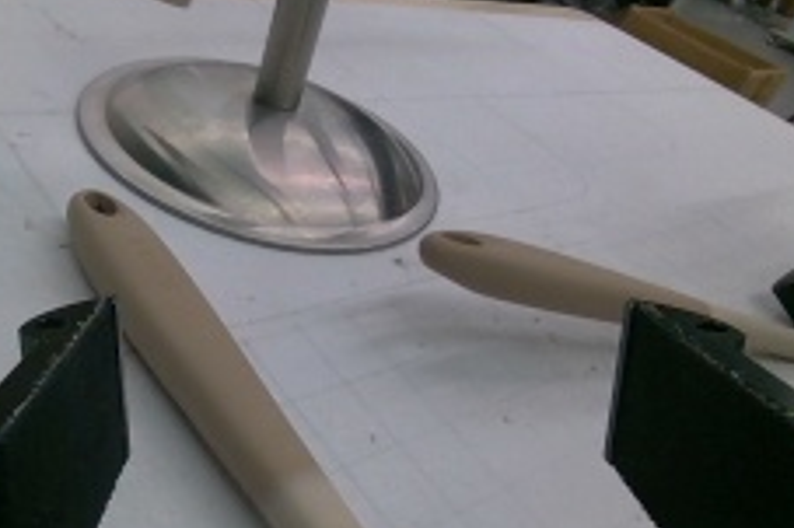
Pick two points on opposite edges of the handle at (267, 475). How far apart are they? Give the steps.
Physical size ≈ 1.6 cm
Edge pixels: (246, 491), (305, 449)
Apparent size = sqrt((305 - 246)^2 + (491 - 449)^2) = 72 px
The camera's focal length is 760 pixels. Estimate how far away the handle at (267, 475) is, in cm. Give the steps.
Depth = focal length * physical size / apparent size = 760 * 1.6 / 72 = 16.9 cm
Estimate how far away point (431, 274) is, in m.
0.271
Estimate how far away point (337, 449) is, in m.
0.195
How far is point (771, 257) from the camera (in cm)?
37.3
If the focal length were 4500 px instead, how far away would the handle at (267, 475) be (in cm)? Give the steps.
Depth = focal length * physical size / apparent size = 4500 * 1.6 / 72 = 100.0 cm
